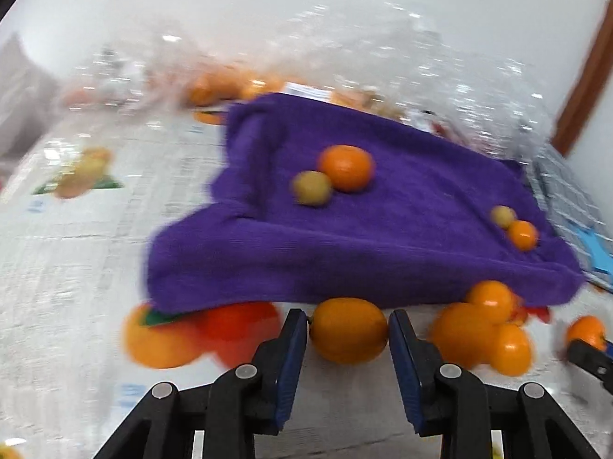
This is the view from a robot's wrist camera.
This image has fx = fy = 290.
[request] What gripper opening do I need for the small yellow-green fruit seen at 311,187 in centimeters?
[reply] Around 2.8 cm, I'd say.
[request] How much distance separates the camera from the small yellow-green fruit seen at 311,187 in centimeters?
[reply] Its depth is about 19.2 cm.
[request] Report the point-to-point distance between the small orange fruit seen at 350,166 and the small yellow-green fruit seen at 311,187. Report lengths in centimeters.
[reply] Roughly 4.0 cm in a straight line.
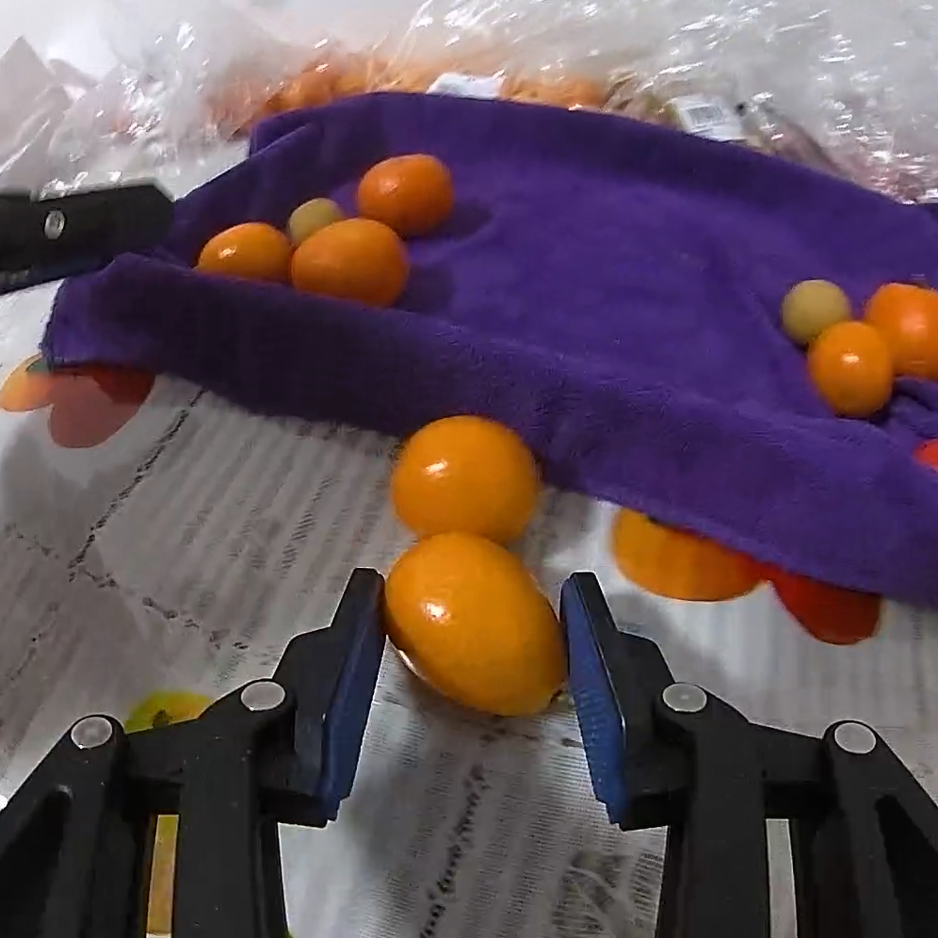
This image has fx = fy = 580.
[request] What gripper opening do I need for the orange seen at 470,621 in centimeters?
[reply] Around 2.9 cm, I'd say.
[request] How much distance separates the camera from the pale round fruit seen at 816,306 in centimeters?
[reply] Its depth is about 17.5 cm.
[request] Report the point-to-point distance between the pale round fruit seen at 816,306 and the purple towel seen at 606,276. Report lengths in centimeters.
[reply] Roughly 8.2 cm in a straight line.
